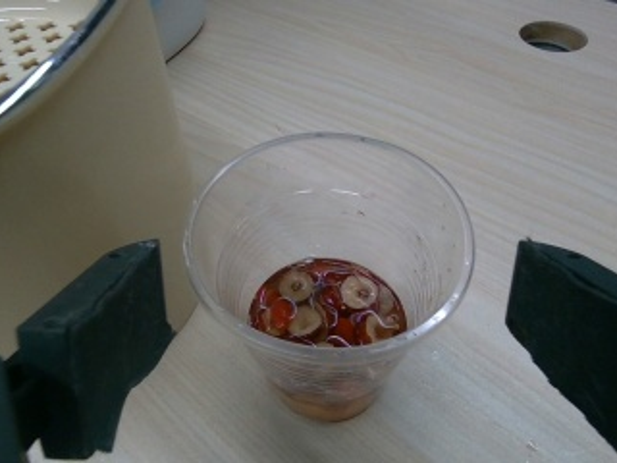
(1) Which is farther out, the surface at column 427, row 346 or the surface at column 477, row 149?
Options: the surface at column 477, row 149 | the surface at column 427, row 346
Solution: the surface at column 477, row 149
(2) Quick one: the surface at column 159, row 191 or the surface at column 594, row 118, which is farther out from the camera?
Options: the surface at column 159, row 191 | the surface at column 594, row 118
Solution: the surface at column 594, row 118
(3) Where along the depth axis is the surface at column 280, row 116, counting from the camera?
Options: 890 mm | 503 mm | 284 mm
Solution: 284 mm
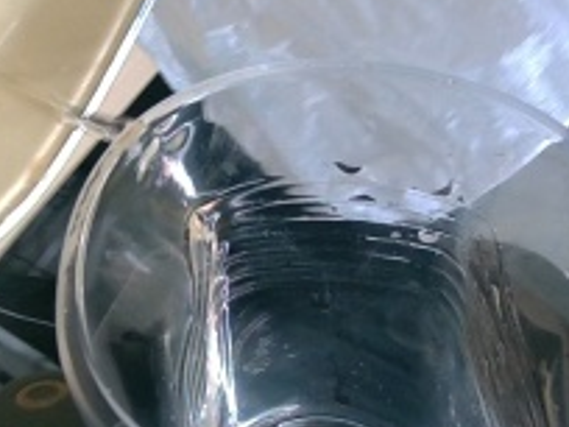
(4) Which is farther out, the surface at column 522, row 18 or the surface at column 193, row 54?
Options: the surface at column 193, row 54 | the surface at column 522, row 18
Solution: the surface at column 193, row 54
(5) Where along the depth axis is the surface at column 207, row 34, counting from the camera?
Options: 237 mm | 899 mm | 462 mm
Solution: 237 mm
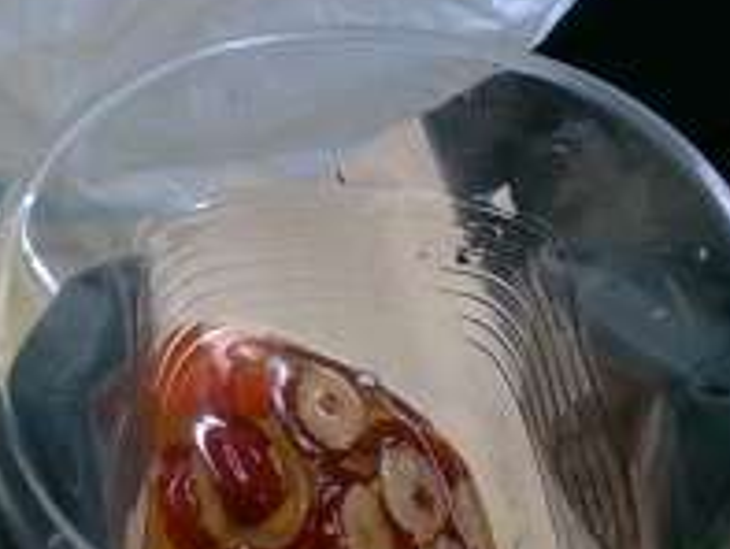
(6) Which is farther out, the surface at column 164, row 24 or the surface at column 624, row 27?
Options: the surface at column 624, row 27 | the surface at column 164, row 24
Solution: the surface at column 624, row 27
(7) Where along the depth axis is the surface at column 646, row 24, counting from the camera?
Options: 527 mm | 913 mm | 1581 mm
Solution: 1581 mm
